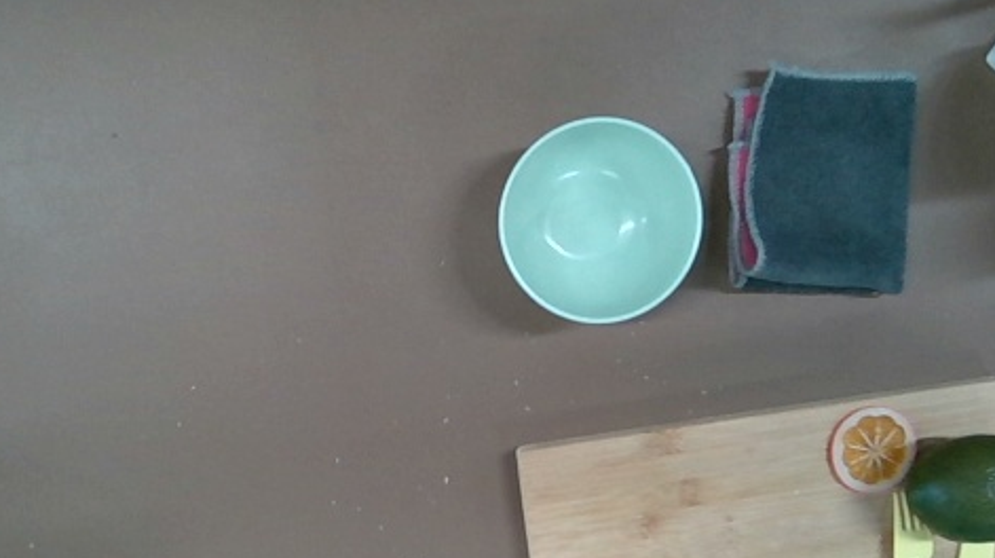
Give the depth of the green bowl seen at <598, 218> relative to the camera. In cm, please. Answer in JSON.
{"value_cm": 51.7}
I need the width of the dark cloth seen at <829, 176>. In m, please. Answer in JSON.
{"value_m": 0.117}
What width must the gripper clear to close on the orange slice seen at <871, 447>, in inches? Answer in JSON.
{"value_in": 2.3}
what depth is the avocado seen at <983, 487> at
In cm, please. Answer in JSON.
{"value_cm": 48.3}
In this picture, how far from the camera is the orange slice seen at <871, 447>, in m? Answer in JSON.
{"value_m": 0.535}
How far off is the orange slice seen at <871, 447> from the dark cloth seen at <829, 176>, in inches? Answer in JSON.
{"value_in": 7.1}
